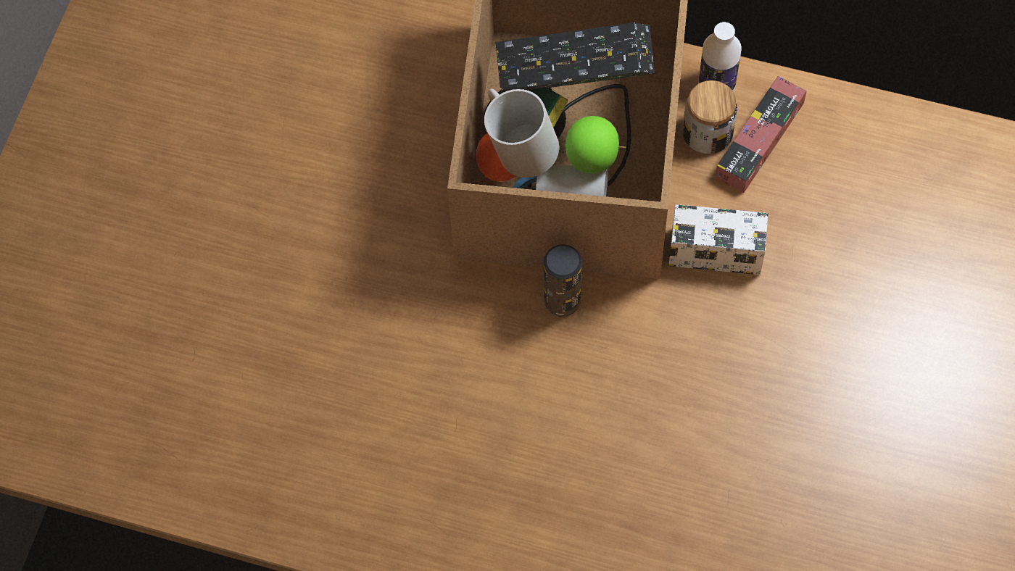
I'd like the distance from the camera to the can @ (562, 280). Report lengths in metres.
2.80 meters
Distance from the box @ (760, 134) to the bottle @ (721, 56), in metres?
0.13 meters
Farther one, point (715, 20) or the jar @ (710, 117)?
point (715, 20)
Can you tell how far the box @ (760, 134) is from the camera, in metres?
2.99 meters
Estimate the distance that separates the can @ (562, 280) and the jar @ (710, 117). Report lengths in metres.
0.35 meters
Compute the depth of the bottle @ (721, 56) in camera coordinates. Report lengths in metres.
2.96 meters
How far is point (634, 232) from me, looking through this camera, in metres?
2.81 meters
